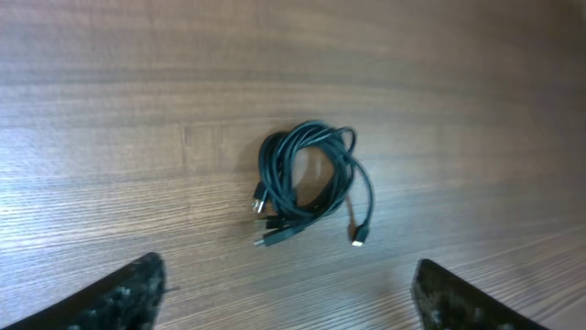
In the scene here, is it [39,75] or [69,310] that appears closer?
[69,310]

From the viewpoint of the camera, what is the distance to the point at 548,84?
612 mm

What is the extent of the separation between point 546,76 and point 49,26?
2.691ft

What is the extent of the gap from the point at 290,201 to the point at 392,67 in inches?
10.20

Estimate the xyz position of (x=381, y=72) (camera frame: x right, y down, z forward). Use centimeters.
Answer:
(12.4, -13.1, 41.9)

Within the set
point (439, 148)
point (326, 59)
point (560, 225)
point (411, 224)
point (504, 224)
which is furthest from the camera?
point (560, 225)

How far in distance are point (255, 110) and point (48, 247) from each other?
22.6 cm

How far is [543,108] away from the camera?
59.4cm

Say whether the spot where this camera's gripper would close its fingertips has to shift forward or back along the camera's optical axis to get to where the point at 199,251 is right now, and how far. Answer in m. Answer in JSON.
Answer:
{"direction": "forward", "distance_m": 0.199}

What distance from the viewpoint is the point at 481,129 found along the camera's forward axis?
0.50 metres

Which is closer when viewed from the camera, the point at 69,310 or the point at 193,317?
the point at 69,310

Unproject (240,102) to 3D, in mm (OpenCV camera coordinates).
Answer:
(-59, -70, 327)

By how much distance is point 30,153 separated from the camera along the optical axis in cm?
24.5

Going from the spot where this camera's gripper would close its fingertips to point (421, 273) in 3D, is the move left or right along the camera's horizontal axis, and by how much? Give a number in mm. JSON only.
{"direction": "right", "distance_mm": 41}

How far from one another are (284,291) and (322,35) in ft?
1.03

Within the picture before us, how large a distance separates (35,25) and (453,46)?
21.74 inches

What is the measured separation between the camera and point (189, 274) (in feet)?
0.94

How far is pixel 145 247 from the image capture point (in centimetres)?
27.4

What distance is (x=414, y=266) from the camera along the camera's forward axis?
411mm

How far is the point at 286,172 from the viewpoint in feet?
1.03

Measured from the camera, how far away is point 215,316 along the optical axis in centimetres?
29.4

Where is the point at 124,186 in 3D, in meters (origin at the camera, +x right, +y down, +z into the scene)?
(-0.156, 0.019, 0.272)

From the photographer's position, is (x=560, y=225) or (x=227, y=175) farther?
(x=560, y=225)

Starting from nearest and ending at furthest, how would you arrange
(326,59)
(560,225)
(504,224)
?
(326,59) < (504,224) < (560,225)

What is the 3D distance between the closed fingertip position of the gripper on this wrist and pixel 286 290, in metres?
0.26

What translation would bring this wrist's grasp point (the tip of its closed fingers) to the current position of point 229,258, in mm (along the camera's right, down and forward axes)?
(-66, 62, 211)

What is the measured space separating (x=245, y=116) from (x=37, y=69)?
18.6 centimetres
